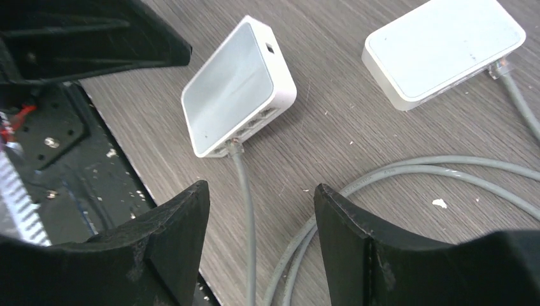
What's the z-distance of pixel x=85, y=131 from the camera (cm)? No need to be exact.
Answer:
about 28 cm
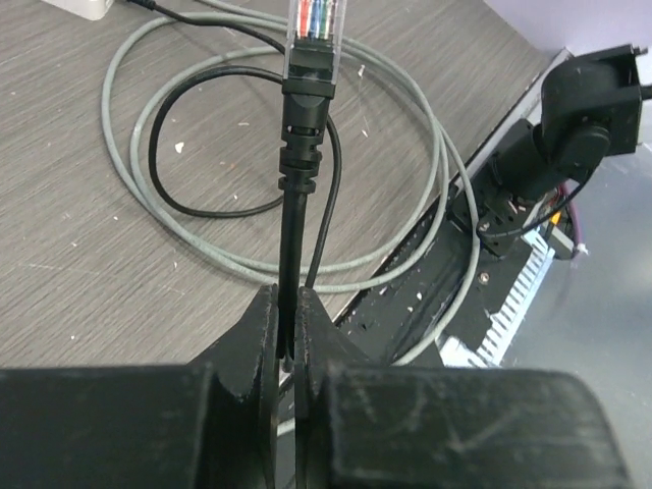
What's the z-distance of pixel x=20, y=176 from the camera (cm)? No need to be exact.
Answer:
about 30 cm
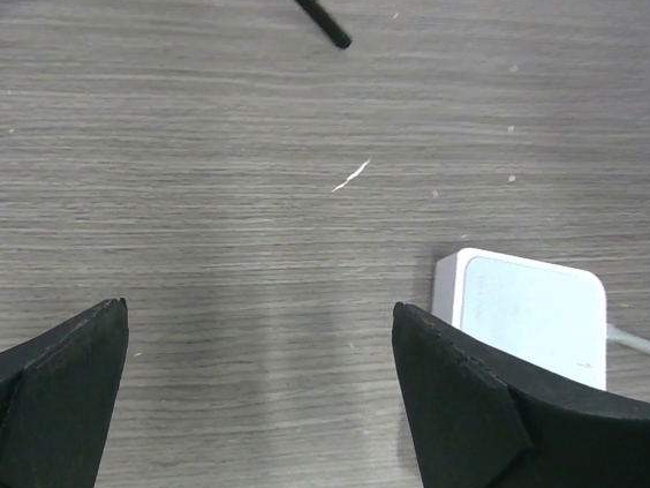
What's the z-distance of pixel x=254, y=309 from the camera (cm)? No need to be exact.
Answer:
about 22 cm
